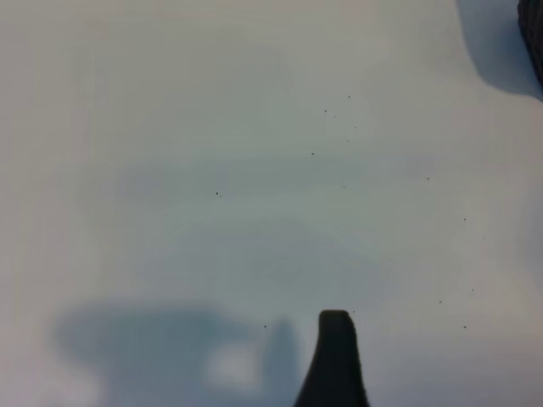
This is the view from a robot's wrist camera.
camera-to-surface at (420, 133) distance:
0.411 m
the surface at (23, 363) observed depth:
0.320 m
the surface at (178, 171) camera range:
0.385 m
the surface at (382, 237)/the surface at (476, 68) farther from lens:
the surface at (476, 68)
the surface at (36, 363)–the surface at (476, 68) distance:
0.467 m
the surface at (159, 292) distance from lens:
0.344 m
